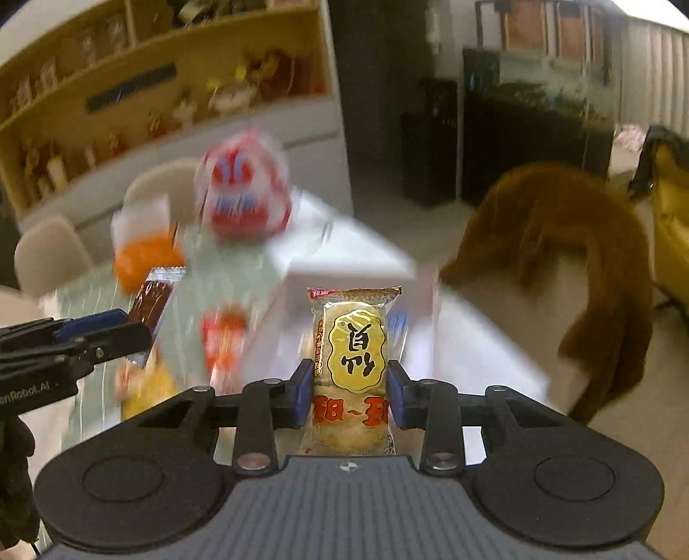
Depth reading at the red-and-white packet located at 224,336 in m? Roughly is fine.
Estimated at 0.4 meters.
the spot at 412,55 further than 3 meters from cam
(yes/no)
no
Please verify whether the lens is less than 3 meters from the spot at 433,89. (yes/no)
yes
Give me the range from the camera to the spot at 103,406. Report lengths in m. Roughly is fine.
About 0.3 meters.
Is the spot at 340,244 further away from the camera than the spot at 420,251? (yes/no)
no
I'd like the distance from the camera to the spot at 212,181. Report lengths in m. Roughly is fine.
It's about 0.6 meters away.
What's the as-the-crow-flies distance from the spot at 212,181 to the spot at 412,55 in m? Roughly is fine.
Looks like 2.3 meters.
